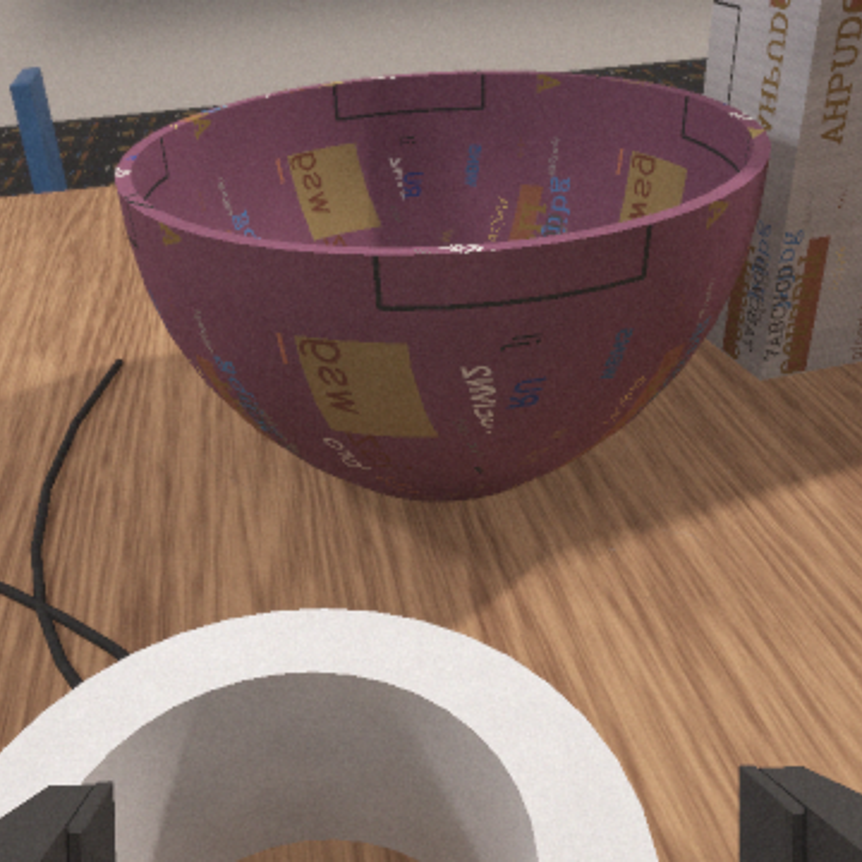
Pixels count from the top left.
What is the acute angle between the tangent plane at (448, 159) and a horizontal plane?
76 degrees
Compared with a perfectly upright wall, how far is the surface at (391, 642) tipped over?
90 degrees
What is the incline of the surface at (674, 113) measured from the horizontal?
88 degrees
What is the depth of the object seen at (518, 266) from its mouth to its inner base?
9.3 centimetres
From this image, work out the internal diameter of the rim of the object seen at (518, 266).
17.7 centimetres
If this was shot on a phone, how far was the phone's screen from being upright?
31 degrees
